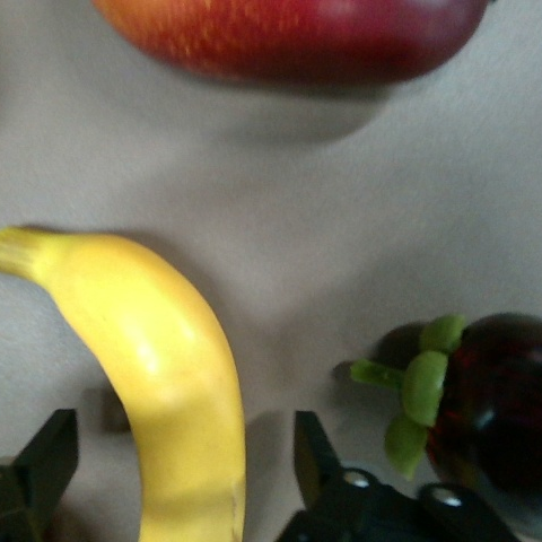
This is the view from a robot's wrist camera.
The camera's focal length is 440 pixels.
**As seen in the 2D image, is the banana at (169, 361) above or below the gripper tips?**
above

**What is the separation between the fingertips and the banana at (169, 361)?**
0.053 m

